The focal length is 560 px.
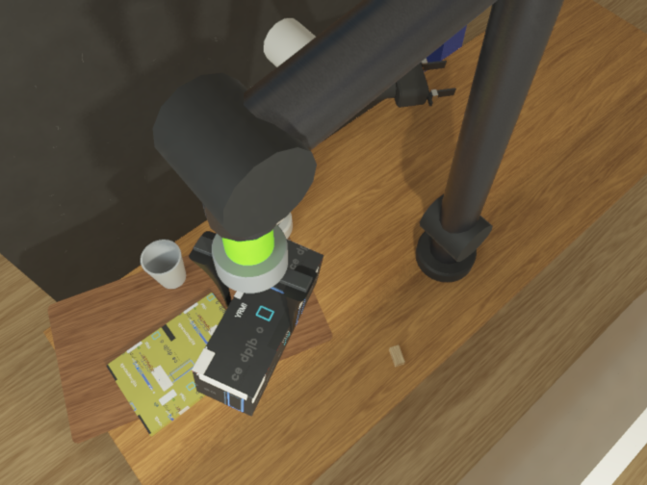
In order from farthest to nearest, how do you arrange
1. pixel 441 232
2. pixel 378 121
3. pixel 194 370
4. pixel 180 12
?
pixel 378 121, pixel 180 12, pixel 441 232, pixel 194 370

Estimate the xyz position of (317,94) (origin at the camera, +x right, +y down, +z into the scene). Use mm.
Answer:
(-4, -106, 399)

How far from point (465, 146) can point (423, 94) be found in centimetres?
43.1

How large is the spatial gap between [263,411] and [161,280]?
0.955 ft

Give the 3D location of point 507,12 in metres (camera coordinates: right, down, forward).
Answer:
(0.176, -0.221, 0.529)

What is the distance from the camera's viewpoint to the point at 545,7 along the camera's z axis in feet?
1.676

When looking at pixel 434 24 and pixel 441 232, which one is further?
pixel 441 232

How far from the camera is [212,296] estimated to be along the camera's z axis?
102.2cm

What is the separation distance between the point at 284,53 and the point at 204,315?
484 mm

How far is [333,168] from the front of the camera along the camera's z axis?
1168 millimetres

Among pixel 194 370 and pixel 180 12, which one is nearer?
pixel 194 370

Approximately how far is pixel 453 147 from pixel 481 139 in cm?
50.7

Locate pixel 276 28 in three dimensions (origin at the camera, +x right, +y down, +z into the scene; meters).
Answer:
(-0.065, -0.297, 0.776)

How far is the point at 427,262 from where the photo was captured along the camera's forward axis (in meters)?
1.021

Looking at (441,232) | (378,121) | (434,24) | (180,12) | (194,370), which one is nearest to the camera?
(434,24)

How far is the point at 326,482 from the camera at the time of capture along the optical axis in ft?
5.597

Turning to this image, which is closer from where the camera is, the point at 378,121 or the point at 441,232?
the point at 441,232

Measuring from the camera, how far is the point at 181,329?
0.993m

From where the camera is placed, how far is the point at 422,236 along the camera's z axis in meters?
1.047

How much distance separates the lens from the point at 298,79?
0.399 metres

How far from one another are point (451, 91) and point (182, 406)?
0.794 meters

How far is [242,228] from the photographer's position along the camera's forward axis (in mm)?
414

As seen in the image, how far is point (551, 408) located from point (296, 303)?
39.00 inches
